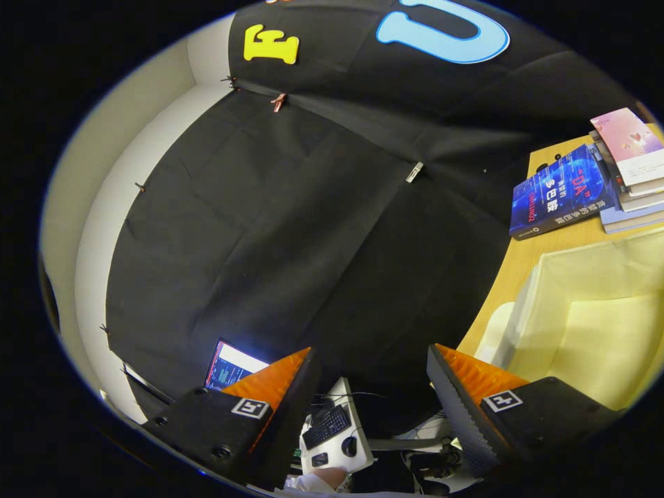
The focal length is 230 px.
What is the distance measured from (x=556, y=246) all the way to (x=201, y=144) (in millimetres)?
1378

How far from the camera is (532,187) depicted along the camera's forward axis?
370mm

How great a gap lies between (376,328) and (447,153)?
0.843m

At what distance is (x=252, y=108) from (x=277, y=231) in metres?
0.777

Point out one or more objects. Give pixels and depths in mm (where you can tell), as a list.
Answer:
- table (547,245): 314 mm
- storage box (606,304)

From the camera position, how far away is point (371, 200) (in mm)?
861

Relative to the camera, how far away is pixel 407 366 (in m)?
0.799

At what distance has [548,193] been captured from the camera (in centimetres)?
30.6

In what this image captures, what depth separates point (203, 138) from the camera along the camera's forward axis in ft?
2.864

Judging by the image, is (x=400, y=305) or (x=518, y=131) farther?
(x=400, y=305)

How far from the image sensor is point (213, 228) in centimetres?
83.4

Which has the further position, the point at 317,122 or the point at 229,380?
the point at 317,122

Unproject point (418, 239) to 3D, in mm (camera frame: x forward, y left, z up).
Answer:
(846, -339, 44)

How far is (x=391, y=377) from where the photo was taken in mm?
794

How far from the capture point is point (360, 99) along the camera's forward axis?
2.370 feet

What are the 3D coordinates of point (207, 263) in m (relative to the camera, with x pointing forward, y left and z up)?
(0.818, 0.507, -0.061)

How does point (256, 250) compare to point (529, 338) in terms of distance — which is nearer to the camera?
point (529, 338)

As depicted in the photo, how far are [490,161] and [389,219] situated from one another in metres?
0.500
